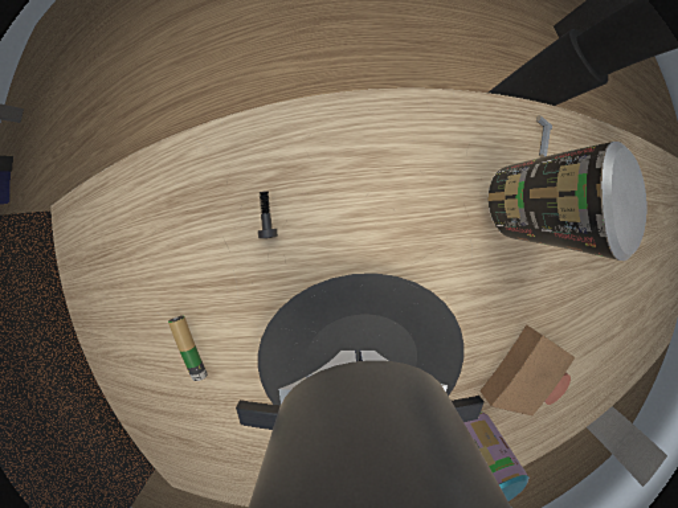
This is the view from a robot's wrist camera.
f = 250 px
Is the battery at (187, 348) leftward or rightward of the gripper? Left, that's it.
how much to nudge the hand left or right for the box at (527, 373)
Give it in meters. About 0.179 m right.
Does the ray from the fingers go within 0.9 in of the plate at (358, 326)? yes
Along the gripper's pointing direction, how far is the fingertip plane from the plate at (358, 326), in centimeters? About 7.0 cm, forward only.
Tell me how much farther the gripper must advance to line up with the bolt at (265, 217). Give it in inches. Approximately 2.4 in.
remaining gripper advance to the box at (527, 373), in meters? 0.046 m.
